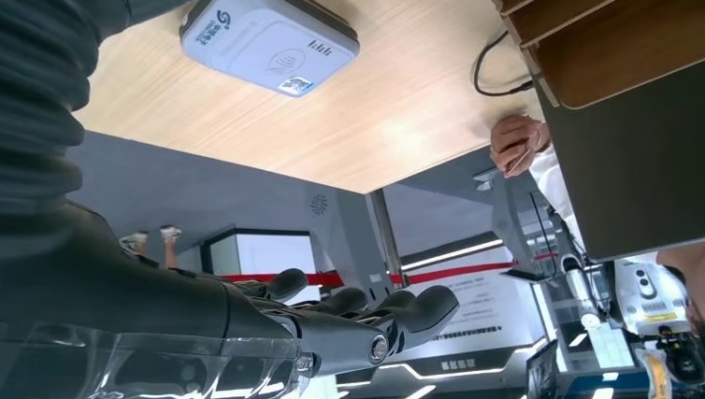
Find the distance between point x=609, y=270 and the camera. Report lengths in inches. That's 78.5 in.
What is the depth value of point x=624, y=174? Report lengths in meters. About 0.310 m from the camera.
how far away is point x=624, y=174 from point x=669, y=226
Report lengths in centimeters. About 5.1 cm apart.
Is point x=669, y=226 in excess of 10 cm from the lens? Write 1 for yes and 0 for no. 1
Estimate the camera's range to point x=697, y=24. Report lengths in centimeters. 22.1 cm.
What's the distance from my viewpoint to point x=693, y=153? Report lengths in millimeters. It's roughly 287 mm from the lens.
